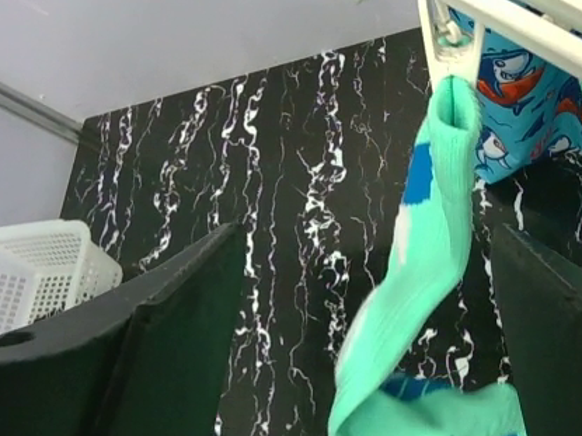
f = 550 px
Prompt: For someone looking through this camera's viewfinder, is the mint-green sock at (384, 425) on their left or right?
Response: Right.

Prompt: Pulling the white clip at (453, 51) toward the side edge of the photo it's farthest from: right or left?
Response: Left.

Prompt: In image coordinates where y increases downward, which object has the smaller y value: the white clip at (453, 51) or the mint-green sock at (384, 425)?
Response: The white clip.

